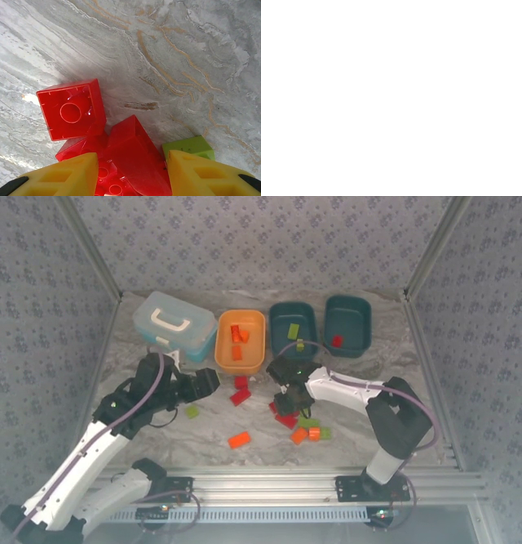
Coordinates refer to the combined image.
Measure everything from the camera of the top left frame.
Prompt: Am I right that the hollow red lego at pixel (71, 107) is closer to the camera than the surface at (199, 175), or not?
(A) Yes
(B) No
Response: B

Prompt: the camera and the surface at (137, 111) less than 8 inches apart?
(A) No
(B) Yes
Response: B

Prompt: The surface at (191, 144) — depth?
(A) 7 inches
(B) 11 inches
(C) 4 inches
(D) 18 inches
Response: C

